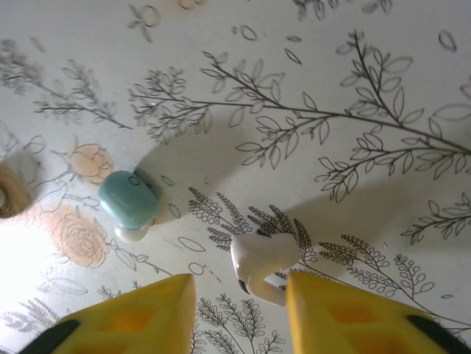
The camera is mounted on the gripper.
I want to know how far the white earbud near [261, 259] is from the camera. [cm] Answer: 9.3 cm
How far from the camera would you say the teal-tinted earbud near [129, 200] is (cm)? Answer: 9.6 cm
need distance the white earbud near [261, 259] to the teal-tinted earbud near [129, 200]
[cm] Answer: 4.8 cm
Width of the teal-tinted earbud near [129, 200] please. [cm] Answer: 1.7 cm
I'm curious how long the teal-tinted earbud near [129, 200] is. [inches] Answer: 1.0 in
